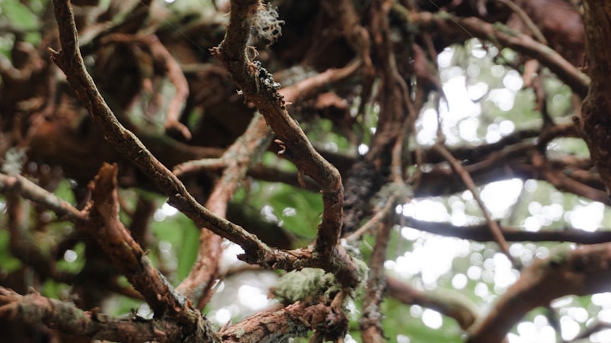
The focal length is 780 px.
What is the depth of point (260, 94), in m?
0.59
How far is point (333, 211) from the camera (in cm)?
65.2
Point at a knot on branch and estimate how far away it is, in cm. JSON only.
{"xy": [326, 326], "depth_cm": 74.1}
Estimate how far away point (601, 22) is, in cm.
81.5
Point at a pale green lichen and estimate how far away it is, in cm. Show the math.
Position in the image: (305, 285)
Edges: (271, 289), (337, 282)
Size in pixels = √((337 − 271)² + (289 − 282)²) = 66 px
Physical size ≈ 6.6 cm
Distance = focal length × physical size / size in pixels = 780 × 6.6 / 66 = 78.0 cm
